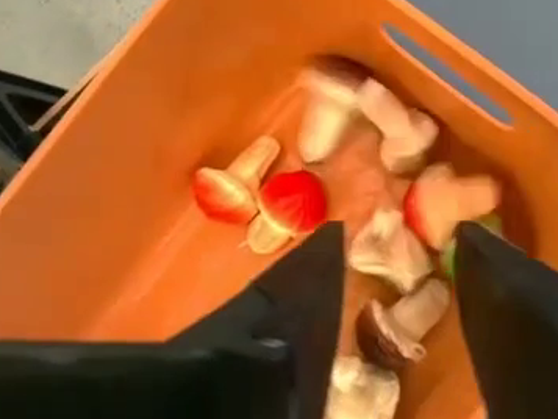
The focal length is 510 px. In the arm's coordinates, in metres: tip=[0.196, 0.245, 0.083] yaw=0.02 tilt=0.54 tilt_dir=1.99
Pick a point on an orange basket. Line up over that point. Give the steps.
Orange basket: pixel (93, 261)
Spot straight below the gripper: (431, 240)
Error right in the image ≈ -0.123 m
Error up in the image ≈ -0.009 m
Image right, in the arm's axes = (cos(yaw), sin(yaw)) = (cos(0.02), sin(0.02)) = (1.000, 0.020)
Image up, in the arm's axes = (-sin(yaw), cos(yaw)) = (-0.020, 1.000)
Move = error right × image right + error up × image up = -0.123 × (1.000, 0.020) + (-0.009) × (-0.020, 1.000) = (-0.123, -0.011) m
New position = tip + move = (0.196, 0.245) + (-0.123, -0.011) = (0.073, 0.234) m
Distance to move = √((-0.123)² + (-0.011)²) = 0.123 m
Lined up before the move (within 0.02 m)? 0.123 ≥ 0.02, so no
